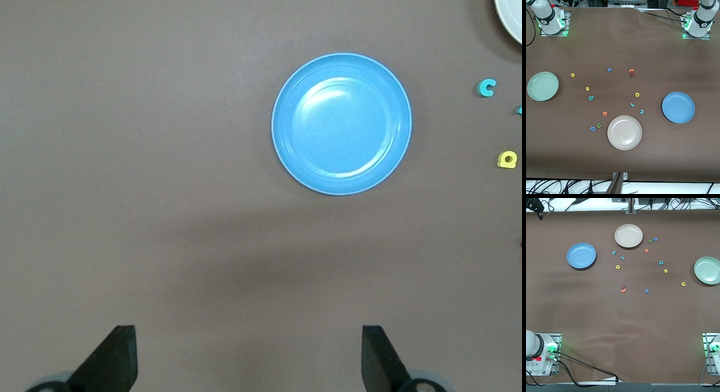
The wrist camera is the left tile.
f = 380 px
Under 70 cm from my fingertips to the empty blue plate at [340, 125]? Return JSON.
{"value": true}
